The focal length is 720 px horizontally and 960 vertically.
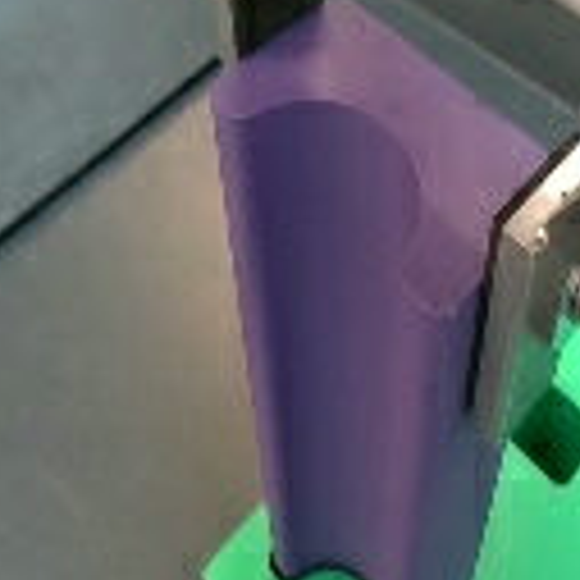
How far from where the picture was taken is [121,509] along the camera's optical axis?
0.311 m

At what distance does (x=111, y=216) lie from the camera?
40.2cm

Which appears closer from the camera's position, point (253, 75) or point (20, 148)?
point (253, 75)

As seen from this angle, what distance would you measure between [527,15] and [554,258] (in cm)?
35.9

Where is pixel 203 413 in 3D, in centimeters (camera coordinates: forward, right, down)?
(33.2, -4.0, 4.3)

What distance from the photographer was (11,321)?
0.370m

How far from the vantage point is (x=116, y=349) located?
1.165 ft

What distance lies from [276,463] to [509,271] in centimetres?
11.0

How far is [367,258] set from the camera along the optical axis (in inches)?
5.95

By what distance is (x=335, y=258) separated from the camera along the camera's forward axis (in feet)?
0.512

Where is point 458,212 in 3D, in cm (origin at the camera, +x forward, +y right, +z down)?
(11.6, 2.8, -0.9)

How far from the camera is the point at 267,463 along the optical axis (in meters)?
0.203

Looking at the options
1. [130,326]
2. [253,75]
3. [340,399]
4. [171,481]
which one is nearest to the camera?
[253,75]

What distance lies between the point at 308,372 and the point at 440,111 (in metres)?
0.067

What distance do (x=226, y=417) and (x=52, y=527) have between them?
0.083 metres

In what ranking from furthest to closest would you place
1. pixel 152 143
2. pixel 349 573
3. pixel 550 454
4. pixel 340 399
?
1. pixel 152 143
2. pixel 550 454
3. pixel 349 573
4. pixel 340 399

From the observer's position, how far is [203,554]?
29.7cm

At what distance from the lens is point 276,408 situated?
0.187 m

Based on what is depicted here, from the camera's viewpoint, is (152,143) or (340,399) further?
(152,143)

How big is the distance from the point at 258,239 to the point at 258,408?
0.159 feet

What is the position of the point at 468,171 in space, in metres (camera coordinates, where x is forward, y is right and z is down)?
(0.122, 0.030, -0.015)

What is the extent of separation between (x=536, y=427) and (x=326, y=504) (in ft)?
0.375

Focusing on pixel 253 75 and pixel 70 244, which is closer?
pixel 253 75
